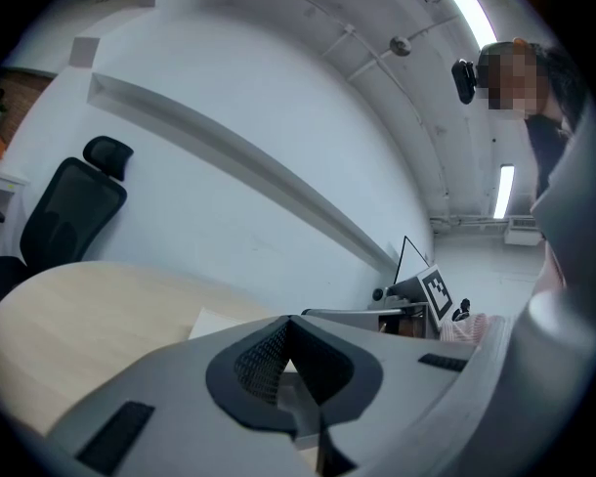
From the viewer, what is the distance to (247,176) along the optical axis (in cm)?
80.9

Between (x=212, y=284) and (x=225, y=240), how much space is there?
249 millimetres

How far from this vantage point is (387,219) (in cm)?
140.8

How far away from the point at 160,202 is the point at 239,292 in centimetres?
65.2

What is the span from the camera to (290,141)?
79.1 cm

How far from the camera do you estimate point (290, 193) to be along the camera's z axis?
95.9 cm

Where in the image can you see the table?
[78, 306]

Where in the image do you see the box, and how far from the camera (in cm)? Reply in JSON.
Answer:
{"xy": [218, 323], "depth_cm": 25.3}

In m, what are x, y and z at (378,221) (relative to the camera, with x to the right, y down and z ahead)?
(0.764, -0.164, 1.300)

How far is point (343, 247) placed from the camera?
49.04 inches

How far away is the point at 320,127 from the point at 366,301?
1723 millimetres

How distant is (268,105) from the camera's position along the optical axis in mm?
707

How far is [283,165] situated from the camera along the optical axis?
0.769 m

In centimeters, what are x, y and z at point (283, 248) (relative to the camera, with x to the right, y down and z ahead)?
(-9.1, 6.6, 94.1)

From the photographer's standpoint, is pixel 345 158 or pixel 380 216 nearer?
pixel 345 158

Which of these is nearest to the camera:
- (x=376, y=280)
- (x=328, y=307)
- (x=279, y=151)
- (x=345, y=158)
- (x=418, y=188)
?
(x=279, y=151)

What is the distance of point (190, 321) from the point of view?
0.999 feet

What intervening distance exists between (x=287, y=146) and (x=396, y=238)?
1515 mm

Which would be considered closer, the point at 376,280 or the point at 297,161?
the point at 297,161
